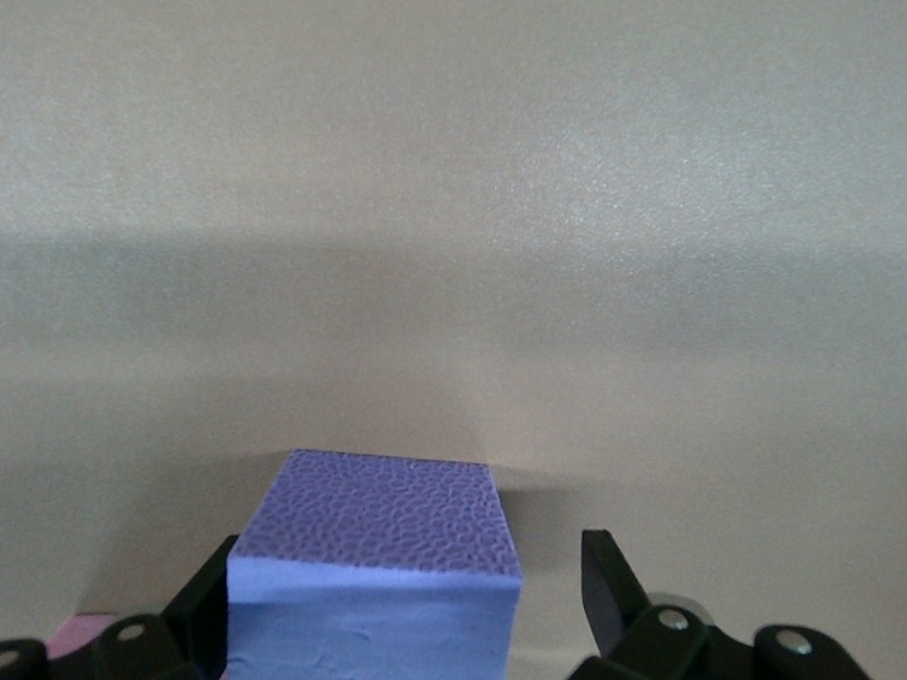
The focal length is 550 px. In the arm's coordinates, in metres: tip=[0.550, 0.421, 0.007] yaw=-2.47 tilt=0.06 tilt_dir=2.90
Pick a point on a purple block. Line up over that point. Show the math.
Purple block: pixel (377, 567)
Spot straight below the gripper: (420, 541)
Offset right in the image: about -0.008 m
Offset up in the image: about 0.022 m, ignoring height (the point only appears below the landing spot because of the viewpoint)
Image right, in the arm's axes = (cos(yaw), sin(yaw)) = (cos(-2.47), sin(-2.47)) = (-0.783, -0.622)
Image up, in the arm's axes = (-sin(yaw), cos(yaw)) = (0.622, -0.783)
Move = offset right * image right + offset up * image up = -0.008 * (-0.783, -0.622) + 0.022 * (0.622, -0.783) = (0.020, -0.012) m
Goal = tip + move = (0.550, 0.421) + (0.020, -0.012) = (0.570, 0.409) m
Distance to move = sqrt(0.020^2 + (-0.012)^2) = 0.023 m
Lined up to begin with (within 0.02 m)? 0.023 >= 0.02, so no
